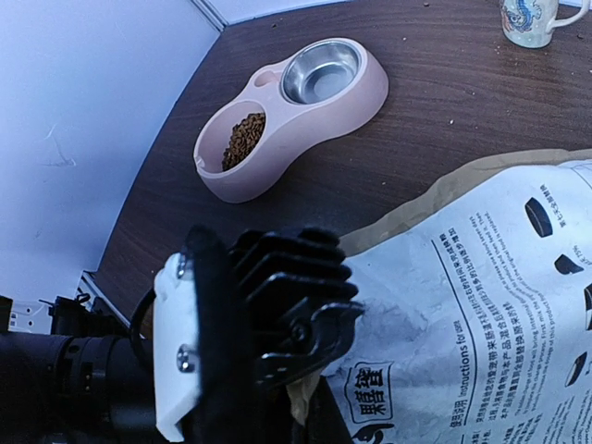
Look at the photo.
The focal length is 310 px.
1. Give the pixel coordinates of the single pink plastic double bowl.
(356, 92)
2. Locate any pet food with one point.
(243, 139)
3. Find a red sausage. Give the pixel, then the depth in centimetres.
red sausage not visible
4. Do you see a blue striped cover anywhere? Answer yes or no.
no
